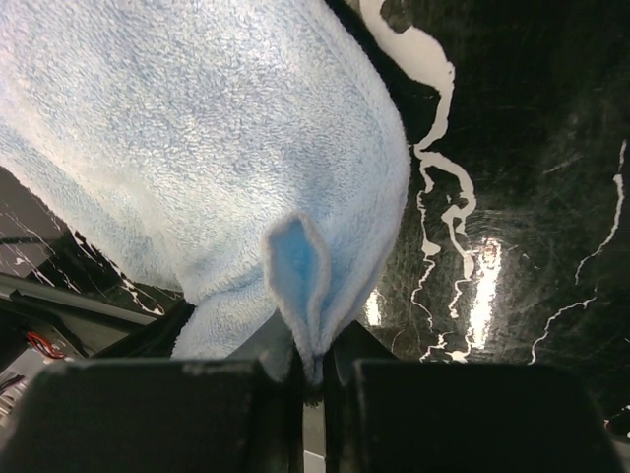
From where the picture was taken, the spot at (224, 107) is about 13.6 cm away.
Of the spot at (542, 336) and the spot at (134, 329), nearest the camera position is the spot at (542, 336).
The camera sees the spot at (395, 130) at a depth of 11.3 cm.
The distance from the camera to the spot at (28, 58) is 14.0 cm.
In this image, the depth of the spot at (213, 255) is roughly 17.2 cm.
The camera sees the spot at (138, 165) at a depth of 16.0 cm.
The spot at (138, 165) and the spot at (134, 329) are 21.9 cm apart.
